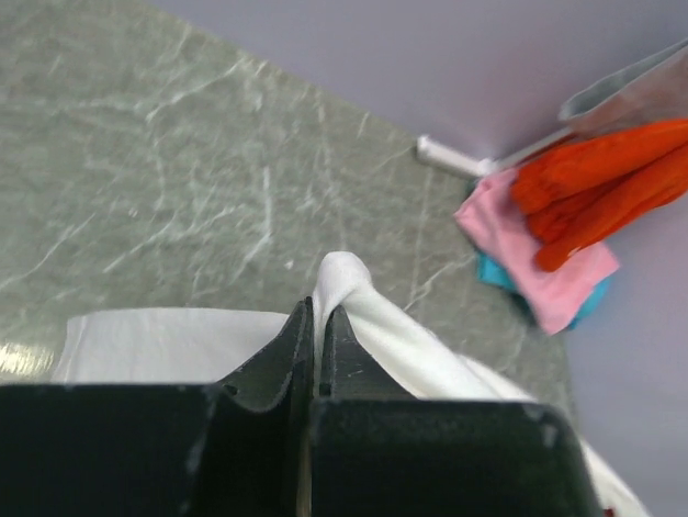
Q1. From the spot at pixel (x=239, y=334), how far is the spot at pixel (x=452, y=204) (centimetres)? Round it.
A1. 46 centimetres.

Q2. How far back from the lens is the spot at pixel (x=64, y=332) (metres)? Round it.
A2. 0.36 metres.

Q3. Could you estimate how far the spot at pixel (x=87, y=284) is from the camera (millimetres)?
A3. 378 millimetres.

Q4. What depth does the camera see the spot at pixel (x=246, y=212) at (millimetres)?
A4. 498 millimetres.

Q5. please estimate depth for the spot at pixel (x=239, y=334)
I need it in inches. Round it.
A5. 17 inches.

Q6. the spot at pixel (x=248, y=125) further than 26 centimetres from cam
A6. Yes.

